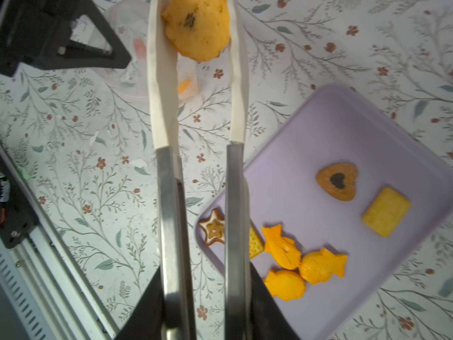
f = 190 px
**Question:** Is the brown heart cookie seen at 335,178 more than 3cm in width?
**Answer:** yes

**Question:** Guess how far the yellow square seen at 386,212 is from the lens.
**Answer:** 25.9cm

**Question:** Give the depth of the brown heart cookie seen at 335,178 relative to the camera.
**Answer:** 27.2cm

